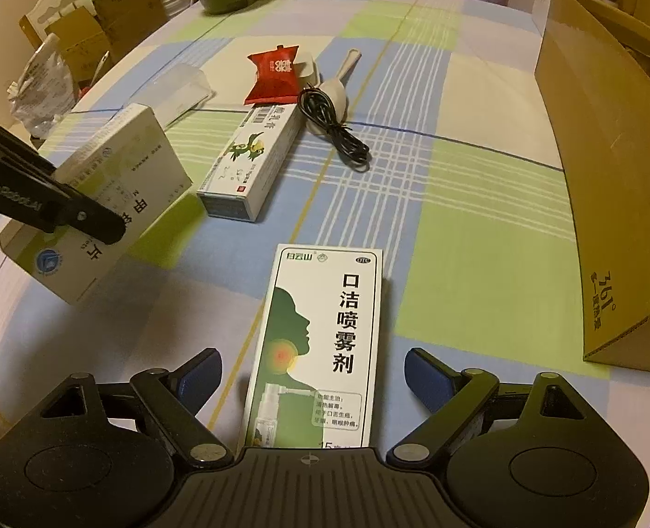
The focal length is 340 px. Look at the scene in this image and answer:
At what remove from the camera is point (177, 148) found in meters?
0.286

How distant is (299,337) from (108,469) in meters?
0.114

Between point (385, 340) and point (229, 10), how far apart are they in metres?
0.582

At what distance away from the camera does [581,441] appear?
1.99 inches

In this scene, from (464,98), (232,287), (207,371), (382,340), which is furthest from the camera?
(464,98)

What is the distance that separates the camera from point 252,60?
0.268m

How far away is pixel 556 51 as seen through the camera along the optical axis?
0.769ft

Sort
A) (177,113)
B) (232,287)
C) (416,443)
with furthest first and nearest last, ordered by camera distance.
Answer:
(177,113) > (232,287) > (416,443)

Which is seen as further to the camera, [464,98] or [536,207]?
[464,98]

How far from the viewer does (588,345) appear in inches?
6.28

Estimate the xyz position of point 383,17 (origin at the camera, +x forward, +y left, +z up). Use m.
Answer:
(0.399, -0.088, 0.350)

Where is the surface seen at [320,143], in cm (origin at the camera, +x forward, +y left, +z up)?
(26.8, 0.3, 9.6)

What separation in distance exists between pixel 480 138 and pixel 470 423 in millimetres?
258

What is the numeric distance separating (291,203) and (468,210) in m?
0.123

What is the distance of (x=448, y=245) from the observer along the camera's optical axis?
8.31 inches

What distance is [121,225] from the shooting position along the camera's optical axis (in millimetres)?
175

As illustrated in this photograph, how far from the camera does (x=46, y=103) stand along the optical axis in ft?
2.514

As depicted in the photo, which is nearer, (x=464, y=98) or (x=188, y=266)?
(x=188, y=266)

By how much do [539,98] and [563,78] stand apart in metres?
0.066

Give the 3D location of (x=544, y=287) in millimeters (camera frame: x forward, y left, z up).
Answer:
(190, -141, -14)

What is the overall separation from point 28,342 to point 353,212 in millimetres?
272

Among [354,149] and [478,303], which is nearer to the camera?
[478,303]

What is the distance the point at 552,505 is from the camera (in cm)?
3.7
